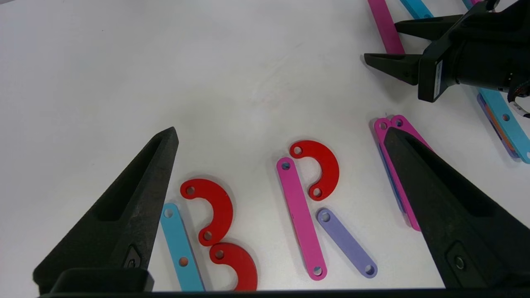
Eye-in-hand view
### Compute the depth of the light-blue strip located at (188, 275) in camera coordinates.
262 mm

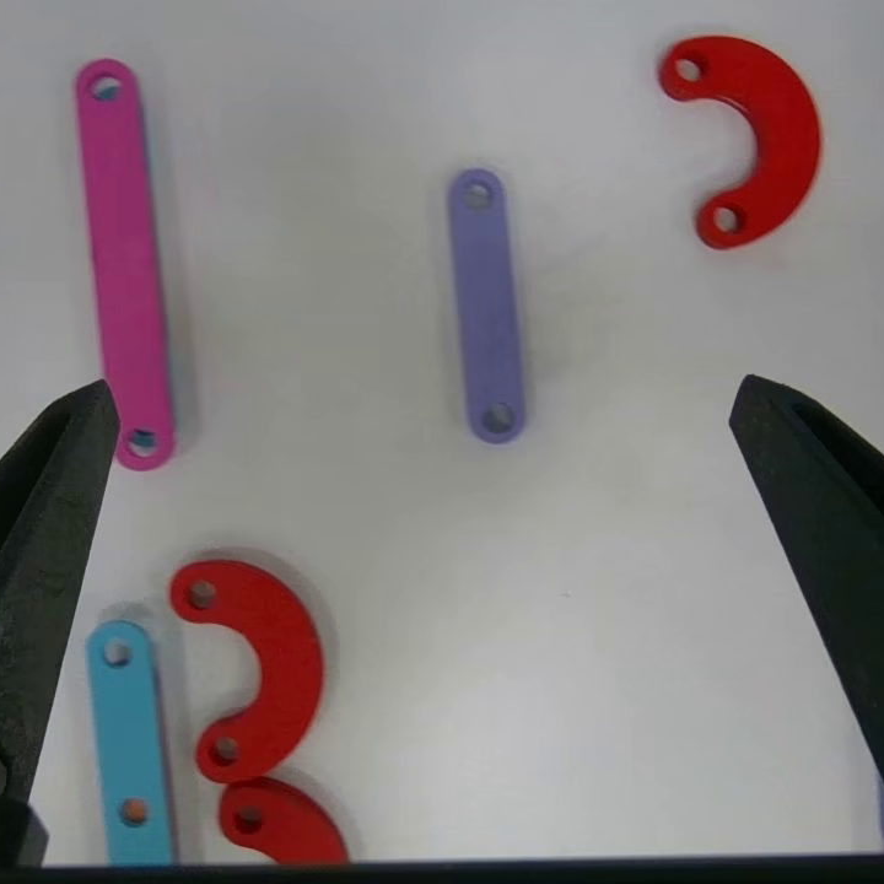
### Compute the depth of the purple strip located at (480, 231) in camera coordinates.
253 mm

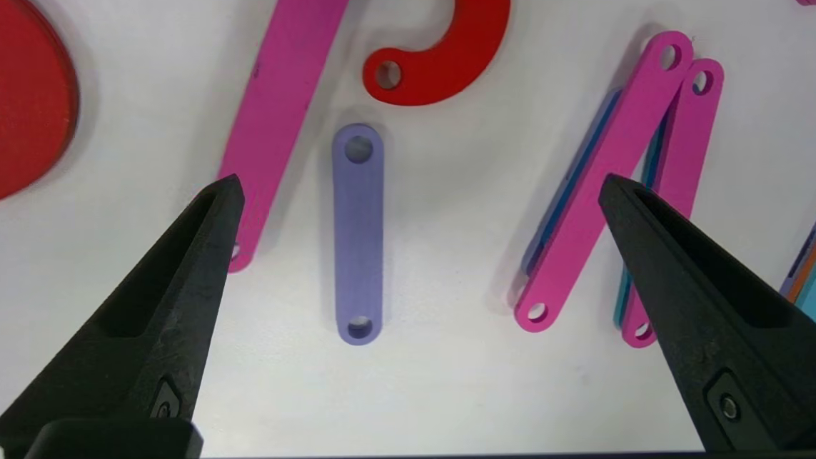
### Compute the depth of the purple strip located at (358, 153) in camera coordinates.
167 mm

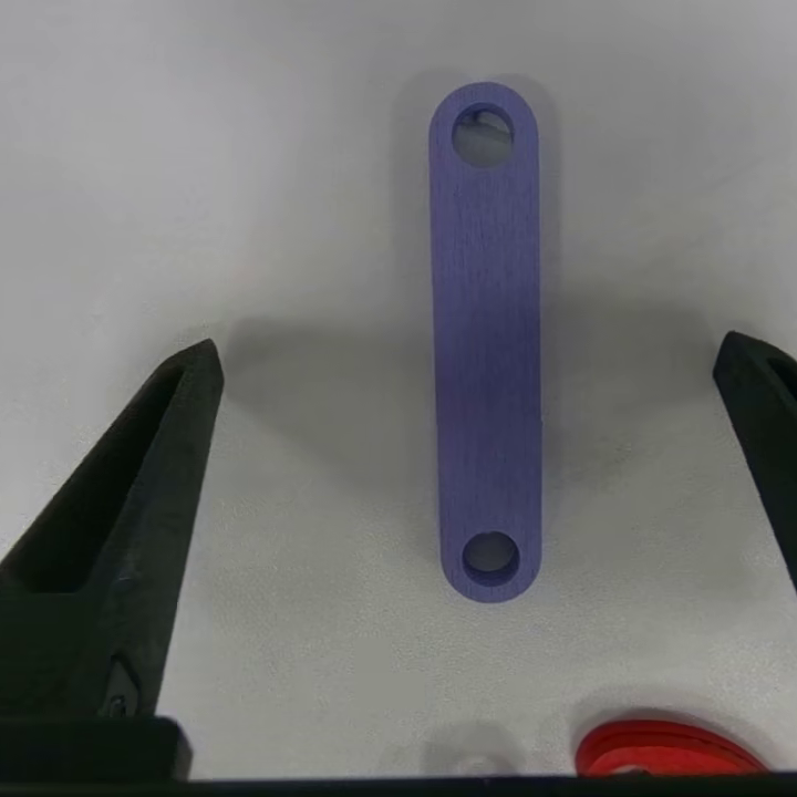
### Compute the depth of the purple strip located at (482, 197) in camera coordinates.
117 mm

